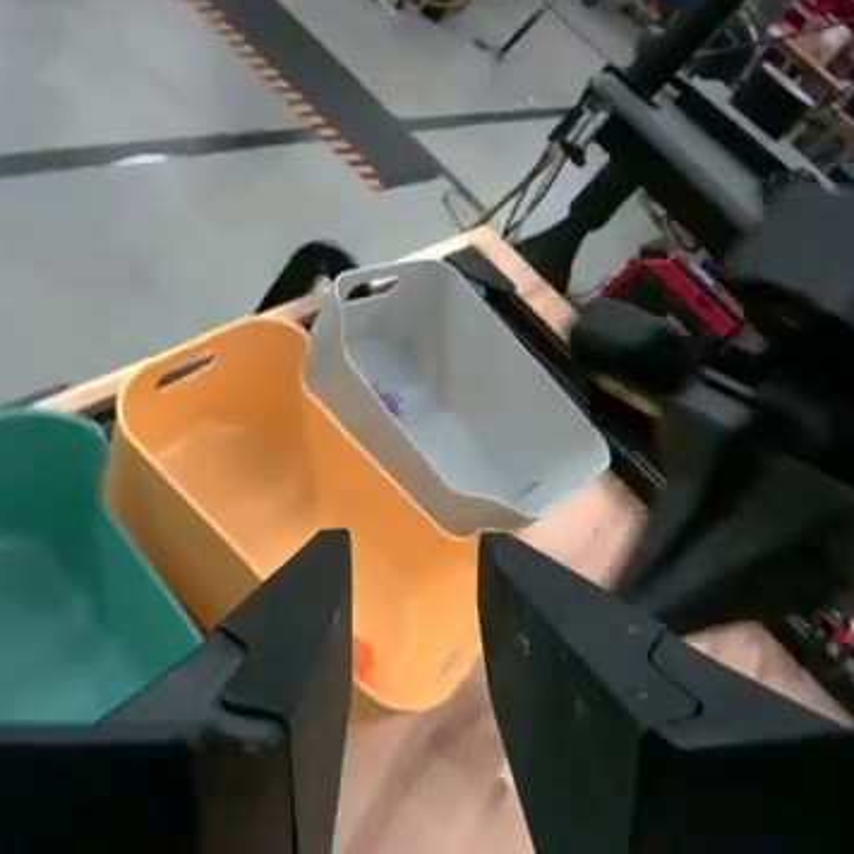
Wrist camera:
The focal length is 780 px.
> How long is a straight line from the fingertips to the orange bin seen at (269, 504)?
roughly 347 mm
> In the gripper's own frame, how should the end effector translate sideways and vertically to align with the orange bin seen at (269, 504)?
56 mm left, 139 mm down
